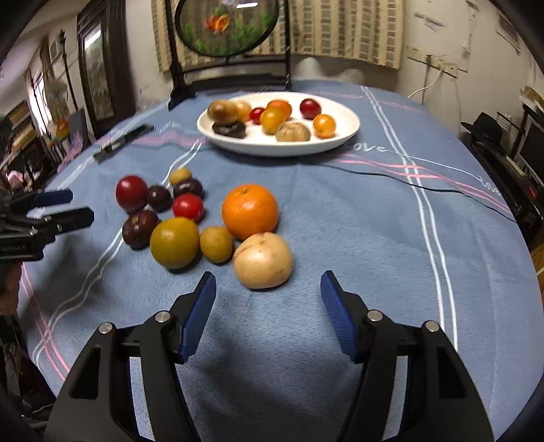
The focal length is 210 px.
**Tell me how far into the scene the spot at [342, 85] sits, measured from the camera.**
523 mm

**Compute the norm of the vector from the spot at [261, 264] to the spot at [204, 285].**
40 mm

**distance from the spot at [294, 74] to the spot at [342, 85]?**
594 mm

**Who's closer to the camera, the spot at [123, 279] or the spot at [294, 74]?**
the spot at [123, 279]

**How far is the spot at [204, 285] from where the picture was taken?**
100 mm

